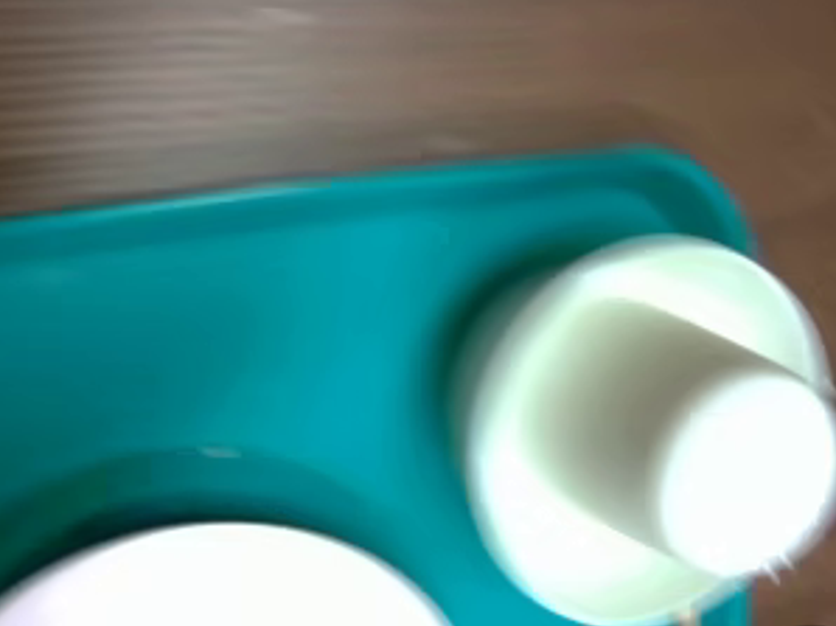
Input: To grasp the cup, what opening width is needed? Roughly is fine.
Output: 10 centimetres
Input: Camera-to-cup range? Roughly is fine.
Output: 23 centimetres
